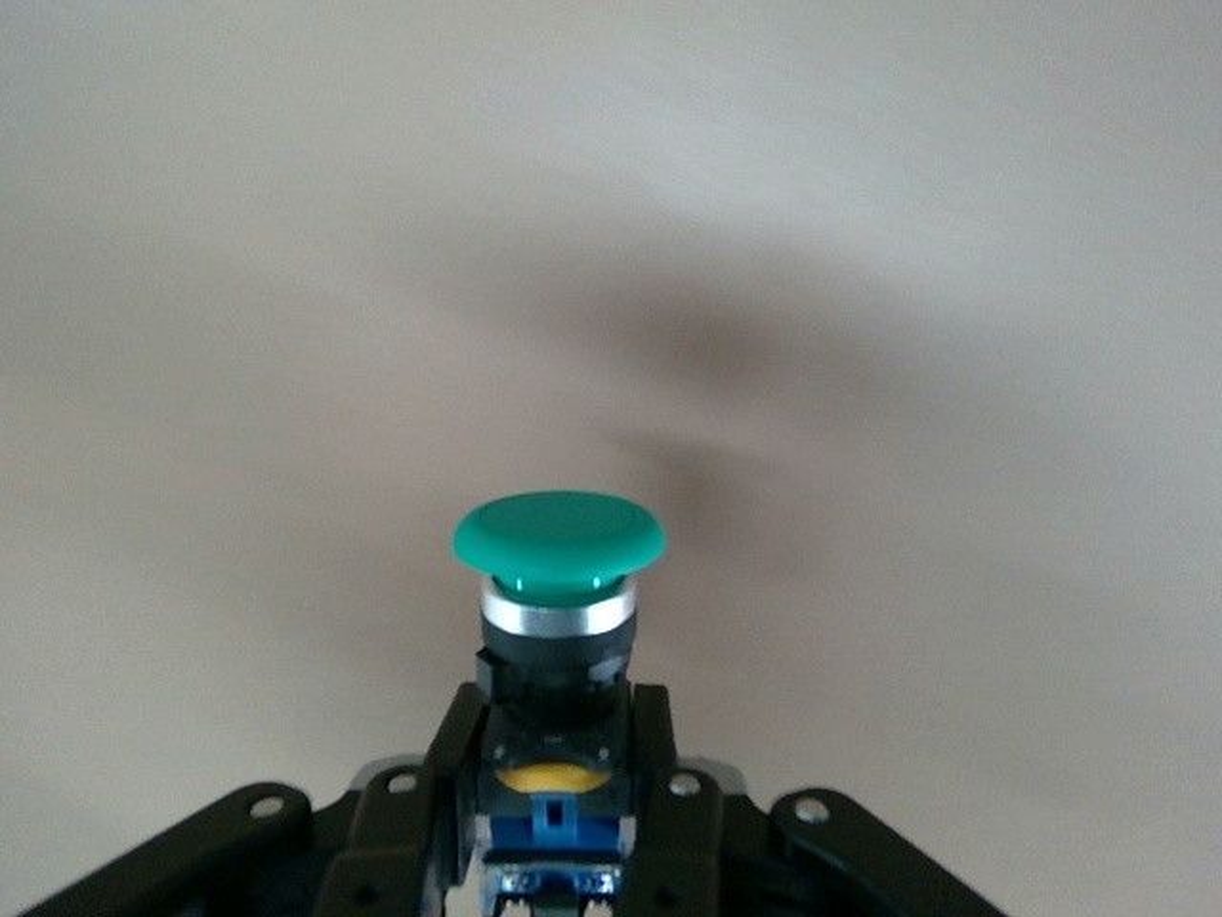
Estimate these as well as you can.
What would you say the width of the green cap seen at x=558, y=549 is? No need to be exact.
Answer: 4 cm
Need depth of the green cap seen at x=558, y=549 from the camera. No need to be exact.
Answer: 13 cm
